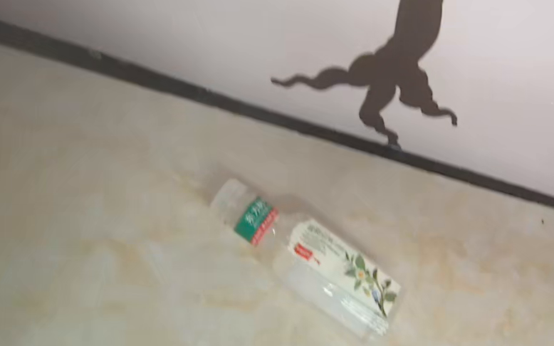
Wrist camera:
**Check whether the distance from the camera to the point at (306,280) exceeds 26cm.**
yes

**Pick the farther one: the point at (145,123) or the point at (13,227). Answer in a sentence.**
For the point at (145,123) versus the point at (13,227), the deeper object is the point at (145,123).

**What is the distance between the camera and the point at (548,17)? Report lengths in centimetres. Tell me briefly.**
The camera is separated from the point at (548,17) by 49.1cm.

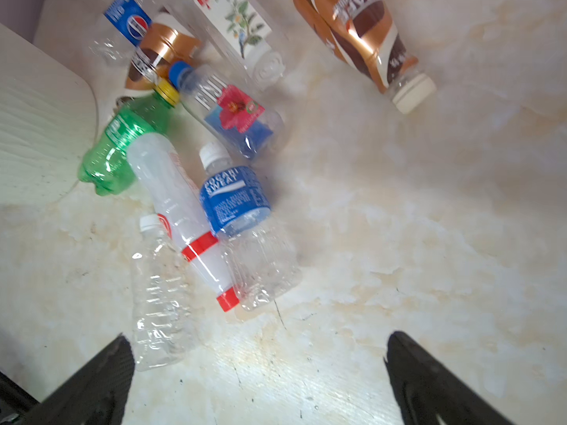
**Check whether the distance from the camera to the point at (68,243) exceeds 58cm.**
no

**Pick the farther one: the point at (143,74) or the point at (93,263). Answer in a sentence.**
For the point at (143,74) versus the point at (93,263), the deeper object is the point at (93,263).

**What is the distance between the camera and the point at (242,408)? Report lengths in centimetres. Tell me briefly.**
The camera is separated from the point at (242,408) by 28.1cm.

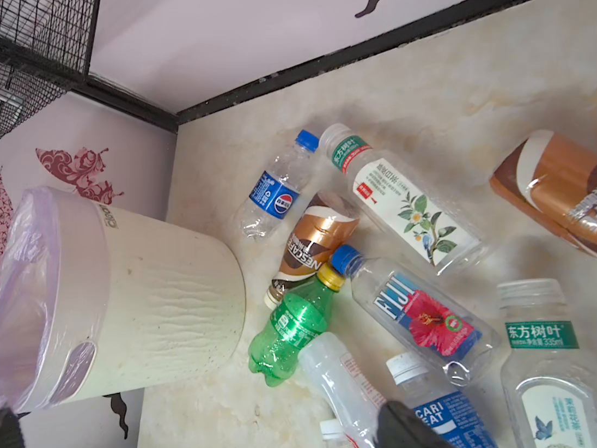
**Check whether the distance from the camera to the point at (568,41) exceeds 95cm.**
no

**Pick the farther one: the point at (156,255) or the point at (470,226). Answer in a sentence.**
For the point at (156,255) versus the point at (470,226), the deeper object is the point at (156,255).

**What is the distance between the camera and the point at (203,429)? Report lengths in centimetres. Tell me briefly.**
The camera is separated from the point at (203,429) by 57.9cm.

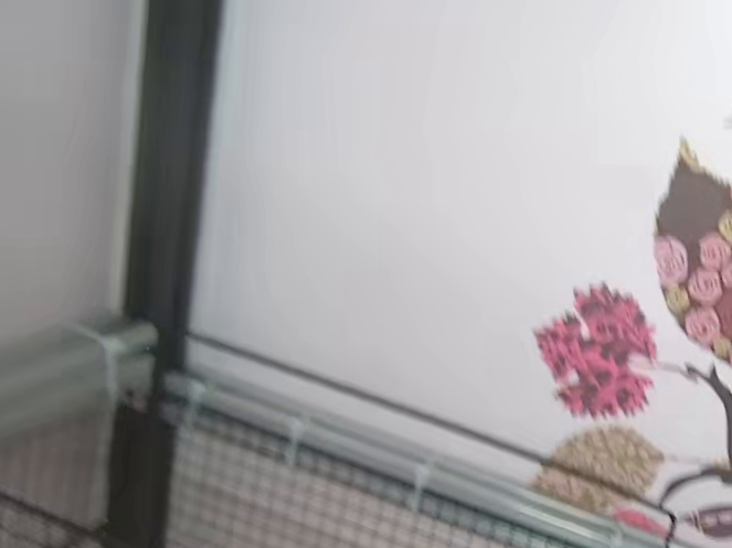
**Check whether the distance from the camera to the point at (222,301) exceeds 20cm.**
yes

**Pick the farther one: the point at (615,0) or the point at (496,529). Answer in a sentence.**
For the point at (615,0) versus the point at (496,529), the deeper object is the point at (496,529).

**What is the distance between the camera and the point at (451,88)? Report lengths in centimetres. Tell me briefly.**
The camera is separated from the point at (451,88) by 46.7cm.

